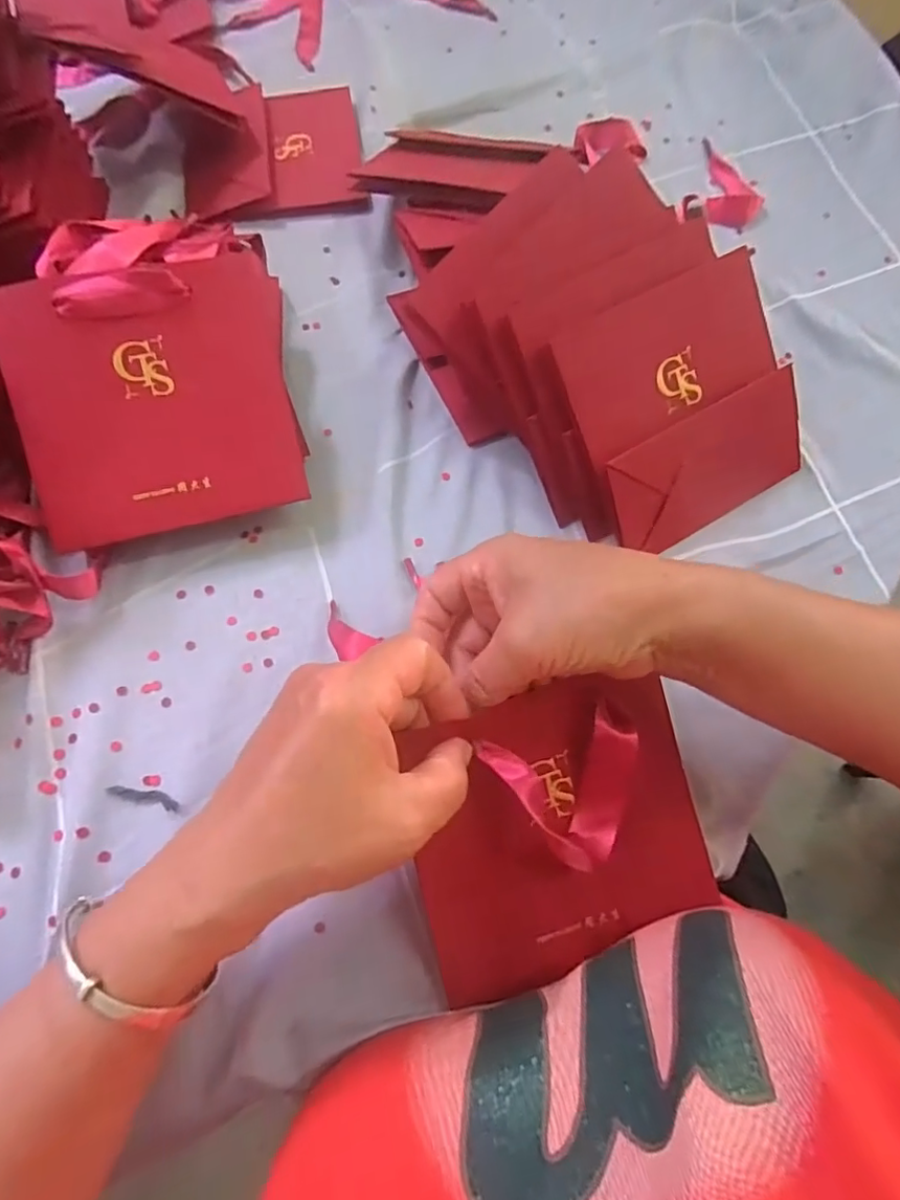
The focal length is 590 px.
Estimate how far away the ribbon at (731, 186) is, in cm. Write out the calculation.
Endpoints: (702, 143), (763, 205)
Actual size: about 7.1 cm
Apparent size = sqrt((763 - 702)^2 + (205 - 143)^2) = 87 px
Distance = focal length * actual size / apparent size = 590 * 7.1 / 87 = 48.1 cm
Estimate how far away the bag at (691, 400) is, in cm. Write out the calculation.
Endpoints: (577, 472), (790, 366)
Actual size: about 13.9 cm
Apparent size = sqrt((790 - 577)^2 + (472 - 366)^2) = 238 px
Distance = focal length * actual size / apparent size = 590 * 13.9 / 238 = 34.5 cm
